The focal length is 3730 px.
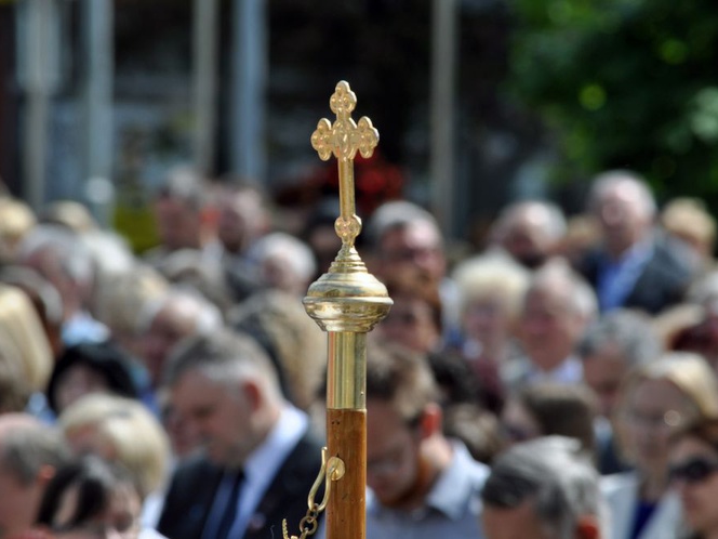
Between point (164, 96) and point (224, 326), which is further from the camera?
point (164, 96)

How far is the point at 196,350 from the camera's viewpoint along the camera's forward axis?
12.6 metres

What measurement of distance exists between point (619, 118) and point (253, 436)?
16.5 meters

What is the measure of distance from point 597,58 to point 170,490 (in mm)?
17397

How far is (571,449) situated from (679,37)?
17.8 meters

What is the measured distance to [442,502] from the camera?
11.7 m

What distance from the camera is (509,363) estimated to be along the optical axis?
19.0 metres

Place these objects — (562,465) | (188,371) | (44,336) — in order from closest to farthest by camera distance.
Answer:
1. (562,465)
2. (188,371)
3. (44,336)

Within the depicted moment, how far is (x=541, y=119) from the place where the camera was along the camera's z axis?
4013 centimetres

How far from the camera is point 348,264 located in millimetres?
6152

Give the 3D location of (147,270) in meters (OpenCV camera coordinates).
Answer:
(-1.08, 0.00, 19.00)

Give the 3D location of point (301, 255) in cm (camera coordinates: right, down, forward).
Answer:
(-34, -8, 2173)

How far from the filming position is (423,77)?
39127 mm

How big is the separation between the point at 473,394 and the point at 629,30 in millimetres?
15084

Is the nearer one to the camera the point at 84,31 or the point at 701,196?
the point at 701,196

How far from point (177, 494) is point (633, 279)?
9438 mm

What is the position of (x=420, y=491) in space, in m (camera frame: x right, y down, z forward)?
(0.19, 0.70, 11.76)

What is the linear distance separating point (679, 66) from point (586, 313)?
10.9 m

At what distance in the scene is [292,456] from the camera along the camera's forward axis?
464 inches

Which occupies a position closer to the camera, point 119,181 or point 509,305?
point 509,305

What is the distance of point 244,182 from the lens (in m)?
28.0

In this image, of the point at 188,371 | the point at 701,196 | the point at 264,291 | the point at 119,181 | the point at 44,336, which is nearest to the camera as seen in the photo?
the point at 188,371

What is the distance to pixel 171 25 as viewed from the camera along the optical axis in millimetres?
40276
